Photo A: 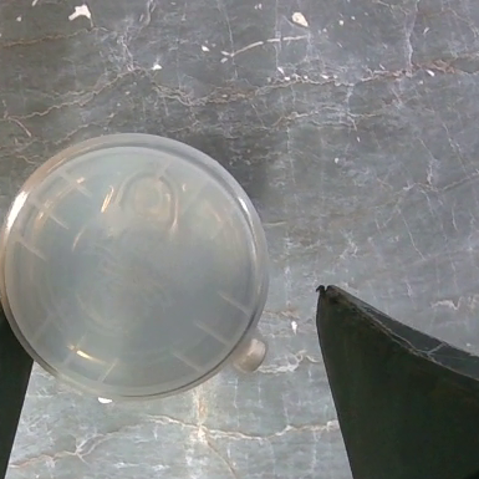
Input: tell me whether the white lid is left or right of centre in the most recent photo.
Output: Left
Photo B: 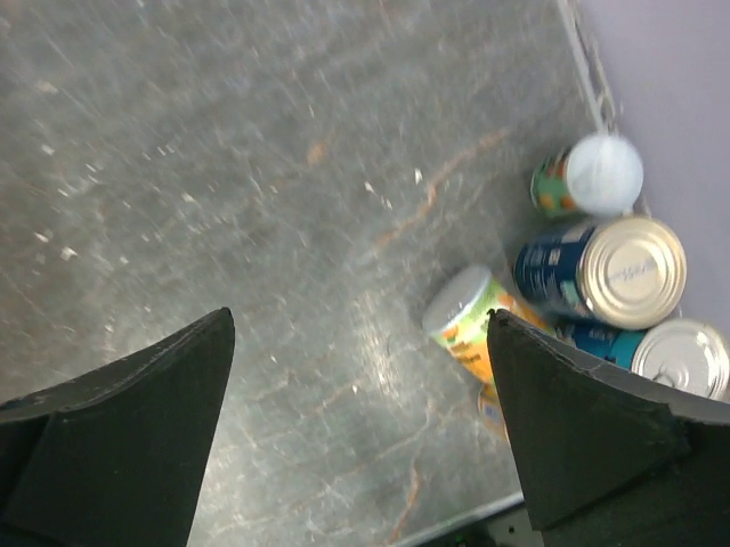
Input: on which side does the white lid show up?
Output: Right
